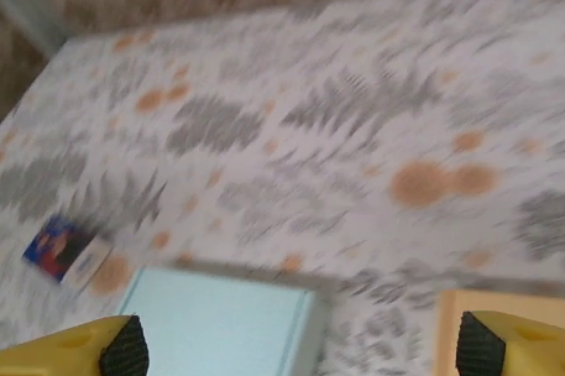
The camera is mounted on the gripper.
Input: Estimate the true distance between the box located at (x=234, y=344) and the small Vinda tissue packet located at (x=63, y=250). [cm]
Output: 22.4
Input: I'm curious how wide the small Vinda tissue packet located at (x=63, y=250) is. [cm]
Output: 4.9
